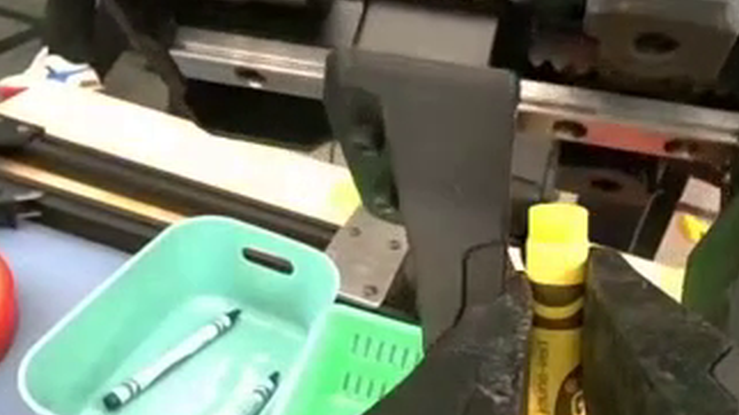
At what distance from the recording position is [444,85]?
0.108 meters

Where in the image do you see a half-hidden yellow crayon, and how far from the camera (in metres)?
(551, 340), 0.092 metres

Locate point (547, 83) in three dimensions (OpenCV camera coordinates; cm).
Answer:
(3.2, -2.2, 12.9)

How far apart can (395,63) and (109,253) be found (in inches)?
17.18

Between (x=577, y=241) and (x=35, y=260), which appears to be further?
(x=35, y=260)

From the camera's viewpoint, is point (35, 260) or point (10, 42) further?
point (10, 42)

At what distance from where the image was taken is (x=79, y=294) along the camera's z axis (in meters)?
0.473

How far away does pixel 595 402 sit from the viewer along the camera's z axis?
8.1cm

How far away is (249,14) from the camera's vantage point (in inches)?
5.36

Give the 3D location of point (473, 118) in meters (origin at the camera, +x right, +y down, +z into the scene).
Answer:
(0.016, -0.013, 0.108)

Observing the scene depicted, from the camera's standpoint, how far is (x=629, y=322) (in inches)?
3.06

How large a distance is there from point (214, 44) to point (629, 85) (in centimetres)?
7.5

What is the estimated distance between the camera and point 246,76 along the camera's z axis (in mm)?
140

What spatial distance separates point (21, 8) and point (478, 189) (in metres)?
2.982

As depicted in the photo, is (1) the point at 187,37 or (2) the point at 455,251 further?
(1) the point at 187,37

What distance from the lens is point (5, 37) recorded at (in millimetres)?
2514

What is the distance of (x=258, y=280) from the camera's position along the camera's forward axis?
0.461 meters
